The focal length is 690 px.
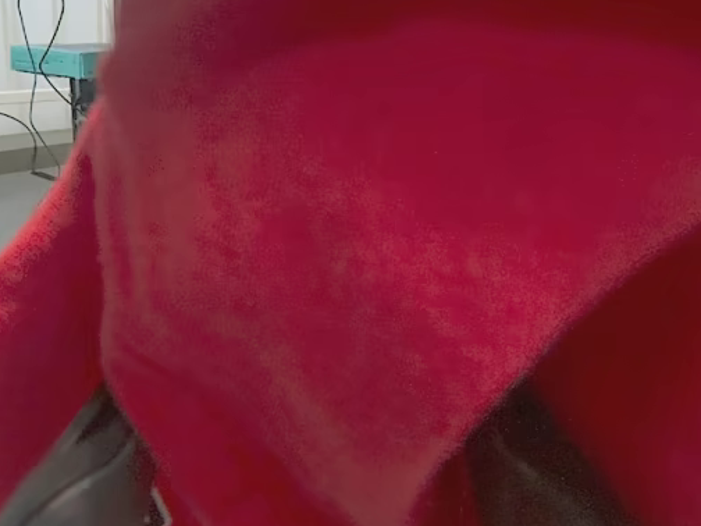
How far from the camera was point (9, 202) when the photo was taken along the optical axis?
6.610 feet

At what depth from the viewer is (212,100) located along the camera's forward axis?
0.078 meters

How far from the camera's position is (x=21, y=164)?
2.411m

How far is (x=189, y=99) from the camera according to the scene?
0.078 m
